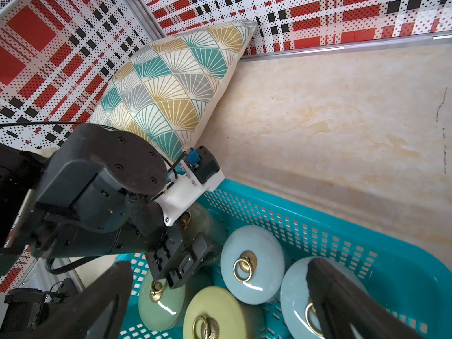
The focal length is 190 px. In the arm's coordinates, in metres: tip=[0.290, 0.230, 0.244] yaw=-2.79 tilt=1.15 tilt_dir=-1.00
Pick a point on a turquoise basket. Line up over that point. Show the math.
Turquoise basket: pixel (406, 279)
Going straight down, the gripper lands at: (278, 298)
Offset right in the image ≈ 0.115 m
Offset up in the image ≈ 0.011 m
Image right, in the arm's axes = (cos(yaw), sin(yaw)) = (cos(-2.79), sin(-2.79)) = (-0.939, -0.344)
Image up, in the arm's axes = (-sin(yaw), cos(yaw)) = (0.344, -0.939)
Move = offset right * image right + offset up * image up = 0.115 * (-0.939, -0.344) + 0.011 * (0.344, -0.939) = (-0.104, -0.050) m
Target = tip + move = (0.290, 0.230) + (-0.104, -0.050) = (0.186, 0.180) m
Distance to move = sqrt((-0.104)^2 + (-0.050)^2) = 0.115 m
Lined up before moving (within 0.02 m)? 0.115 >= 0.02, so no
